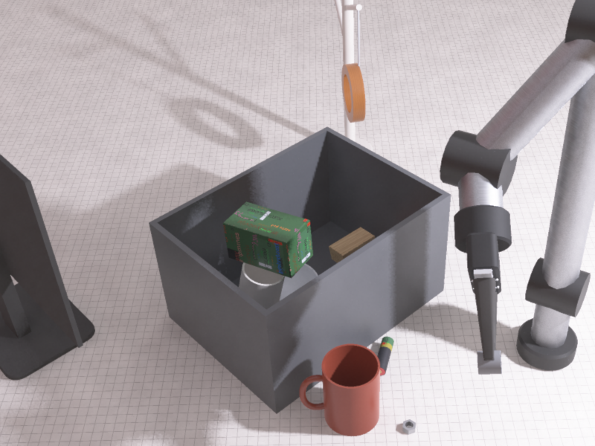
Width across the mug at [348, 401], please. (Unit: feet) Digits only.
0.4
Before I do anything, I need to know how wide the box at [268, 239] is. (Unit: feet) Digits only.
0.3
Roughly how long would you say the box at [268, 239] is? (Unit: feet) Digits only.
0.5
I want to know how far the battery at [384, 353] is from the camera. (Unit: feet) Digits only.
4.5
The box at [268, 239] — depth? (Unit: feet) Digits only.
4.3
